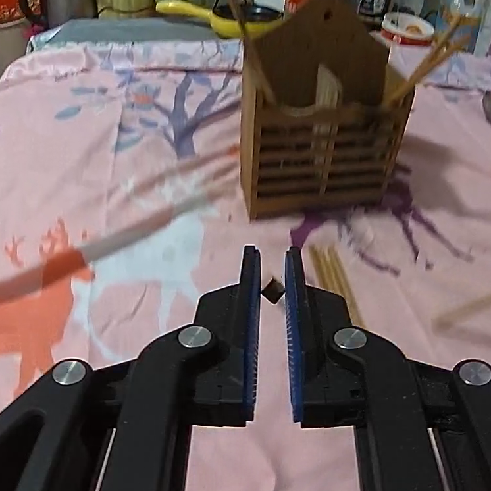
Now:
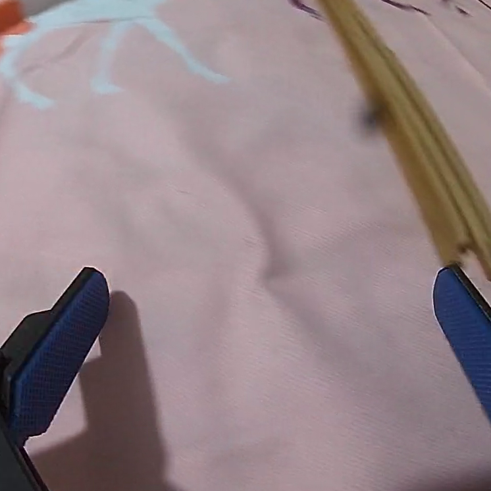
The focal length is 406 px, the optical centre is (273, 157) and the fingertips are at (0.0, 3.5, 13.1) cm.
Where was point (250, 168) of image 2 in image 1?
[266, 427]
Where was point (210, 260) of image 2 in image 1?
[246, 481]
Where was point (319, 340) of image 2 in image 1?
out of view
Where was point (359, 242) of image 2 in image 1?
[327, 470]
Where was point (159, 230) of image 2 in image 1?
[217, 465]
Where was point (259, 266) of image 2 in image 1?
[273, 486]
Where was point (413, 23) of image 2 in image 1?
[386, 288]
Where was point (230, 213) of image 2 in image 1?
[255, 456]
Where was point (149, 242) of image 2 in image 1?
[213, 471]
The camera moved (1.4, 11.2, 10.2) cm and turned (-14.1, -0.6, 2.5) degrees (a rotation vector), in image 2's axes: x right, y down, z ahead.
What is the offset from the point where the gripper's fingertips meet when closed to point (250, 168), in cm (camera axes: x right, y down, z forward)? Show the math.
In image 1: (266, 427)
Lens distortion: too large to triangulate
Estimated depth ~ 15.5 cm
Right of the camera = (x - centre x) * depth / focal length = (250 - 273) * 15.5 / 406 = -0.9 cm
Down from the camera = (y - centre y) * depth / focal length = (168 - 157) * 15.5 / 406 = 0.4 cm
From the fingertips = (right, down, depth) - fingertips = (-0.9, 0.4, 15.5) - (0.0, 3.5, 13.1) = (-0.9, -3.1, 2.4) cm
If I closed now, would that point be between the fingertips? no
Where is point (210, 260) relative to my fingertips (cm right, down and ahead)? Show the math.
In image 1: (246, 481)
Lens distortion: too large to triangulate
Estimated depth ~ 12.8 cm
Right of the camera ~ -2.0 cm
Down from the camera ~ 3.4 cm
From the fingertips = (right, down, depth) - fingertips = (-2.0, 3.4, 12.8) - (0.0, 3.5, 13.1) = (-2.0, -0.1, -0.3) cm
If I closed now, would that point be between the fingertips? maybe
